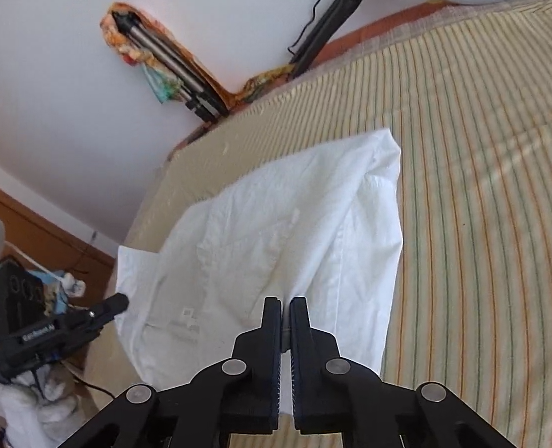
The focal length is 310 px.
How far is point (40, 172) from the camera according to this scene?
3.683 feet

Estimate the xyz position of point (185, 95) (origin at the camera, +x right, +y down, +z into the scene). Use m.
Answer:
(-0.184, -0.258, 0.564)

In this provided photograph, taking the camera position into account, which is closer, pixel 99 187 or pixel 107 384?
pixel 107 384

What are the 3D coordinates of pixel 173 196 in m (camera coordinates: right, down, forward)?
(-0.189, -0.051, 0.549)

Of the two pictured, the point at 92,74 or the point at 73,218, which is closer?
the point at 92,74

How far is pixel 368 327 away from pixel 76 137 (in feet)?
3.418

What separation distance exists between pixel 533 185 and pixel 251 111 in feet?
1.417

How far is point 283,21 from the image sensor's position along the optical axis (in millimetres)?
437

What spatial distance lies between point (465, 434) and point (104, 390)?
0.539 metres

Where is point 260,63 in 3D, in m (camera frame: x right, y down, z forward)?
(-0.031, -0.301, 0.524)

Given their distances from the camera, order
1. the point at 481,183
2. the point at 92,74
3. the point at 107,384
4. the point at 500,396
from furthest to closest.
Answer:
the point at 92,74
the point at 107,384
the point at 481,183
the point at 500,396

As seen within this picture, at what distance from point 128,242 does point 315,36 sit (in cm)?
56.5

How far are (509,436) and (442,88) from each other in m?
0.272

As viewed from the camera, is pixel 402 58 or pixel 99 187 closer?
pixel 402 58

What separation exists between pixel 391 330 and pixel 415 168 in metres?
0.123

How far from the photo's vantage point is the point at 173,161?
0.656m

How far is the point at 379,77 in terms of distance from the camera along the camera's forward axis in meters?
0.302

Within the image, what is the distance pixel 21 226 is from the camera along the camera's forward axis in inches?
50.73

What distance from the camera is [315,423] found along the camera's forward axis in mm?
64

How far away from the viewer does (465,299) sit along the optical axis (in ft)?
0.488

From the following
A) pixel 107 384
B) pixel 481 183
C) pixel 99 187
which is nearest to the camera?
pixel 481 183

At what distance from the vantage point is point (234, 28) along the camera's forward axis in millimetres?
463

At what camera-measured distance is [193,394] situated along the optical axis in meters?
0.067
